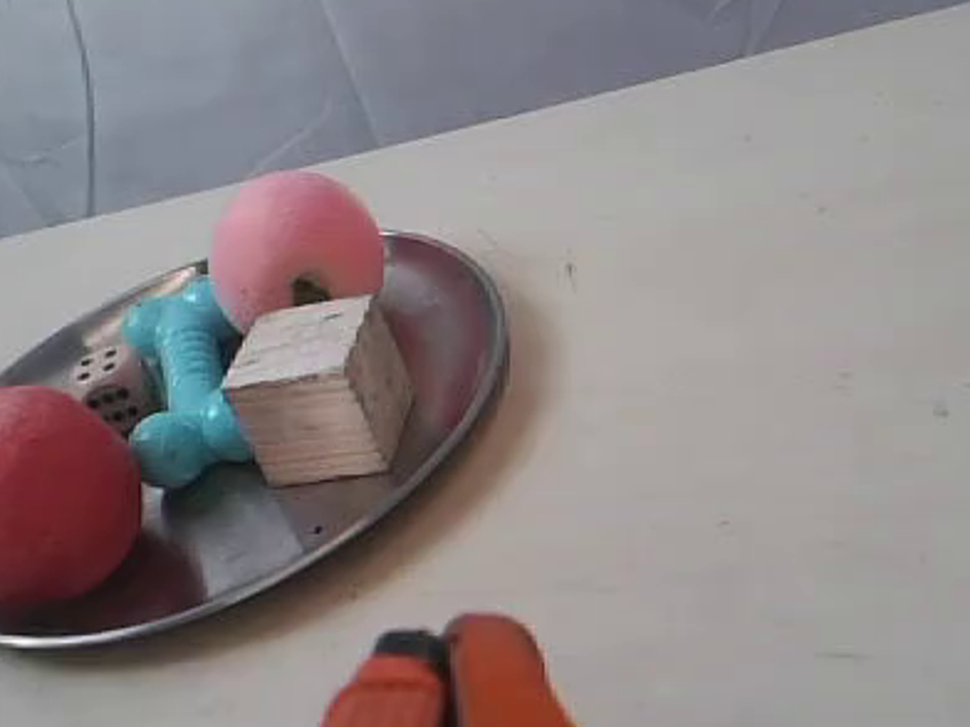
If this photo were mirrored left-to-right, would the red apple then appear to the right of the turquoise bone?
Yes
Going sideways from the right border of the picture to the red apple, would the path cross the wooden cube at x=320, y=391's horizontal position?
Yes
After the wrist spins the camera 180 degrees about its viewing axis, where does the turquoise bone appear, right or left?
Right
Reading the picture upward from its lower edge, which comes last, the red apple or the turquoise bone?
The turquoise bone
